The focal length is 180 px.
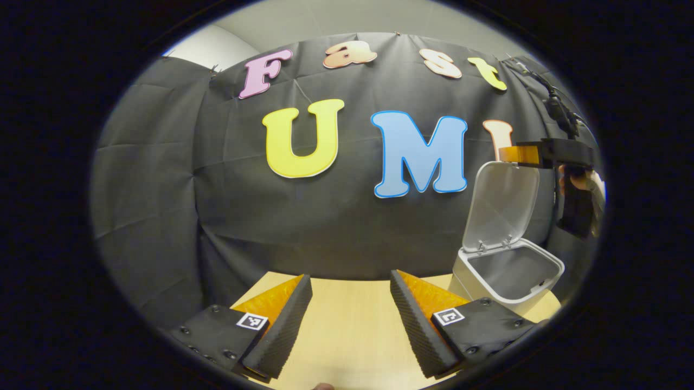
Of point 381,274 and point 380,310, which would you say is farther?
point 381,274

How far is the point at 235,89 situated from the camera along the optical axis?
611 mm

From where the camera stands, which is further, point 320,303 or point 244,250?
point 244,250

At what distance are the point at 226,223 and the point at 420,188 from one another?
2.897ft

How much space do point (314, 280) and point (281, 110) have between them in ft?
2.733

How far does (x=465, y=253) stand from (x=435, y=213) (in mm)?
312

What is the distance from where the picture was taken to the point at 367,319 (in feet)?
1.389

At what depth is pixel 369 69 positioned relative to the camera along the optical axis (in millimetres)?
552

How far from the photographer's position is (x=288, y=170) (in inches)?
24.93

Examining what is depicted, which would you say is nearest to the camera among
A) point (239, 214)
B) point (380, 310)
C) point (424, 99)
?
point (380, 310)

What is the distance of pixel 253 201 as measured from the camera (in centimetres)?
66.7

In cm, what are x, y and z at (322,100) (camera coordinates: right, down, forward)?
(-9.9, -45.3, 59.1)

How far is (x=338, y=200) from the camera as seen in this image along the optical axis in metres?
0.629

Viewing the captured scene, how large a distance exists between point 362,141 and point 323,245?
47.4 cm

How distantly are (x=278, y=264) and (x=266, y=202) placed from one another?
0.329 m

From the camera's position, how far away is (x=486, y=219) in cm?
28.6

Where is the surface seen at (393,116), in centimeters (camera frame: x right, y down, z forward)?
(17.3, -35.2, 56.3)

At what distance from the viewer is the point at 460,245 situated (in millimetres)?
603

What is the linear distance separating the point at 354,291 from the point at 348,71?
1.037 metres

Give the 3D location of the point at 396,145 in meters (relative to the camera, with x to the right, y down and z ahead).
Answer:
(0.176, -0.217, 0.577)

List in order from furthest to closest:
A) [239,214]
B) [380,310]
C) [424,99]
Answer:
[239,214], [424,99], [380,310]

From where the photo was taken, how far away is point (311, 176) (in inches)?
24.72

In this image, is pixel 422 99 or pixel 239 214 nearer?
pixel 422 99
